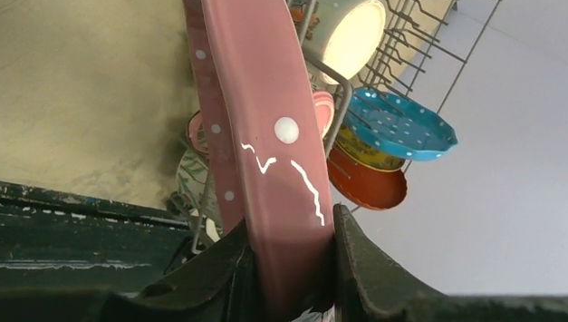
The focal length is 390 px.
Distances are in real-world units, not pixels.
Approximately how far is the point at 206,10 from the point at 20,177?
0.345m

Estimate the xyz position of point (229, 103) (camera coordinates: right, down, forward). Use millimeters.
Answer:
(-13, -14, 99)

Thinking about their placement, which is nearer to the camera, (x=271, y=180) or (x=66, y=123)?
(x=271, y=180)

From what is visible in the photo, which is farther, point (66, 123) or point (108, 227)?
point (108, 227)

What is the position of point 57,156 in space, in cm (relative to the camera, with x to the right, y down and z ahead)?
(-20.8, -0.5, 38.3)

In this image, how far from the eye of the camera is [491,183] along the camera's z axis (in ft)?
2.747

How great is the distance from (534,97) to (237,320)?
98.3cm

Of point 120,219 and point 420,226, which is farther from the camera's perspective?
point 420,226

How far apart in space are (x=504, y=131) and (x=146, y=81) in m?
0.787

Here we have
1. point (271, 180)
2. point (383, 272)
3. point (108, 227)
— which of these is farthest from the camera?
point (108, 227)

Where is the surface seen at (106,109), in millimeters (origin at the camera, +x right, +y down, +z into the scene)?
(-168, -50, 389)

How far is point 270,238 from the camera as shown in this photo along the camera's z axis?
3.99 inches

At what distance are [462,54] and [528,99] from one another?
0.625ft

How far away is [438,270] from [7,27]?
83.3cm

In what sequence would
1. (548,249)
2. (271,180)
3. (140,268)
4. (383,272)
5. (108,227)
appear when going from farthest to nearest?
(548,249) > (140,268) > (108,227) > (271,180) > (383,272)

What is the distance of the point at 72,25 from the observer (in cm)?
31.9

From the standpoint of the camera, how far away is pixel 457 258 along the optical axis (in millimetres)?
828

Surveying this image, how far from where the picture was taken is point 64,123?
36.8cm

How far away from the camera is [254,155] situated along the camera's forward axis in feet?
0.323

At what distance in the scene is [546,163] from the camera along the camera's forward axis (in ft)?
2.642

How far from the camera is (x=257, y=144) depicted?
0.098m

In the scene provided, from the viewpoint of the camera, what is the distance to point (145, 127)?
0.438 meters

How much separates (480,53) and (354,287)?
3.309ft
